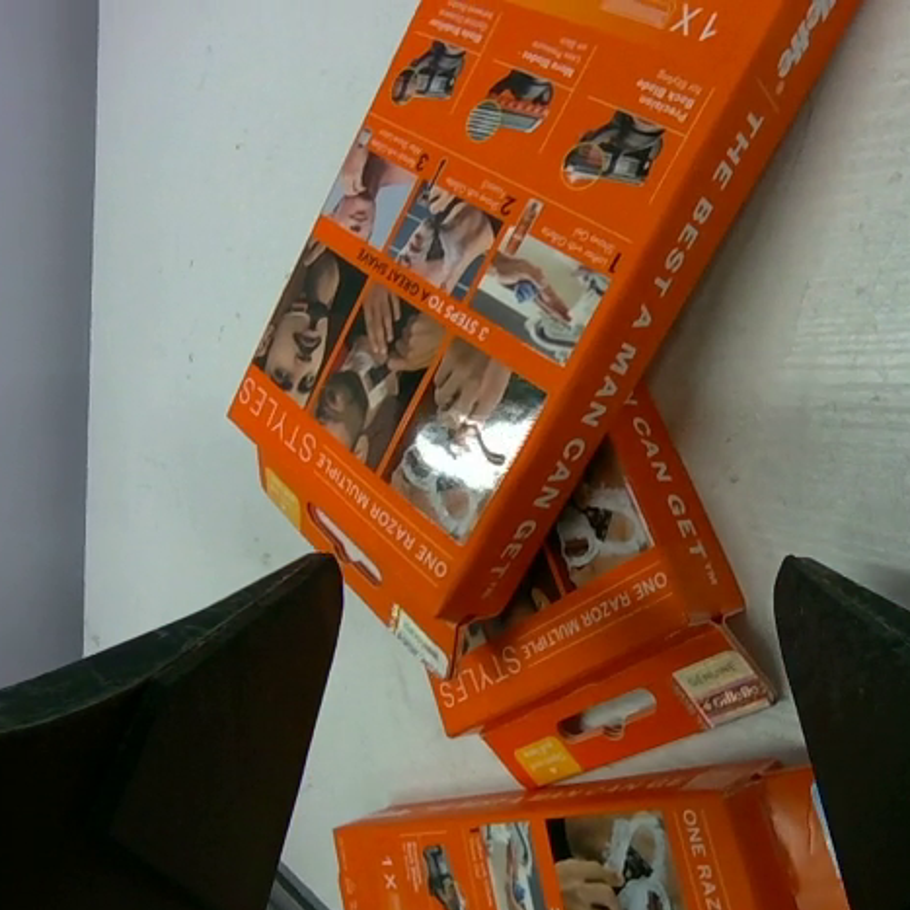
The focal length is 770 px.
Centering the tool tip on the orange pack seen at <556, 156> calls for a sideways translation of 0.2 centimetres to the right.
The forward distance from the fingertips along the tool axis to the orange pack seen at <556, 156> is 7.9 centimetres.
